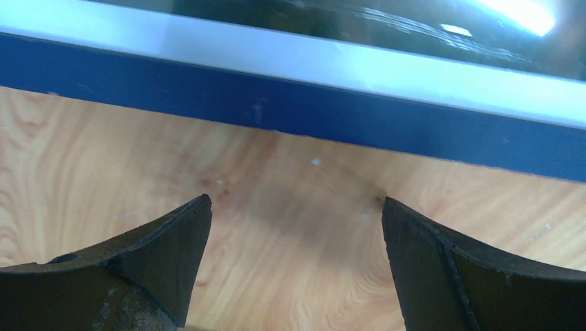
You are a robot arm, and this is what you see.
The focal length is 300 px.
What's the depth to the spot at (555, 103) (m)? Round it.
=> 0.11 metres
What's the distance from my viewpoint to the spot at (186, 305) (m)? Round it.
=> 0.12 metres
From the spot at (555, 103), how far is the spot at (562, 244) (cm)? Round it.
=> 9 centimetres
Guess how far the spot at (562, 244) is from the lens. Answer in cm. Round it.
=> 15 centimetres
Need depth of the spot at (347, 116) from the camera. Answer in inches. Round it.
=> 4 inches
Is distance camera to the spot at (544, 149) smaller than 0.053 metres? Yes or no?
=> No
